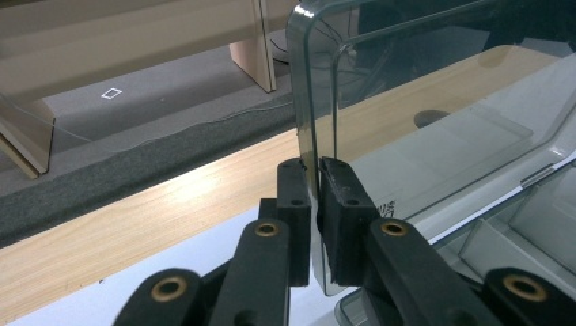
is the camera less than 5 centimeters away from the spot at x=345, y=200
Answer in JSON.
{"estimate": false}
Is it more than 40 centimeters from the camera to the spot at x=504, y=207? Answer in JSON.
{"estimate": false}
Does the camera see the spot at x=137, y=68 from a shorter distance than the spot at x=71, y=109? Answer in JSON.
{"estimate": true}
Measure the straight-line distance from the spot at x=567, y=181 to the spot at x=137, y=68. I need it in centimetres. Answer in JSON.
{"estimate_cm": 148.2}
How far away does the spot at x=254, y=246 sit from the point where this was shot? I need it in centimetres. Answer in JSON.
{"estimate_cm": 6.6}
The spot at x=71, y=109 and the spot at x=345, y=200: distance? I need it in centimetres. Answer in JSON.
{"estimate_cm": 217.6}
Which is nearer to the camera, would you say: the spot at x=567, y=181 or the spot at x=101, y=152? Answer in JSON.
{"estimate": "spot at x=567, y=181"}
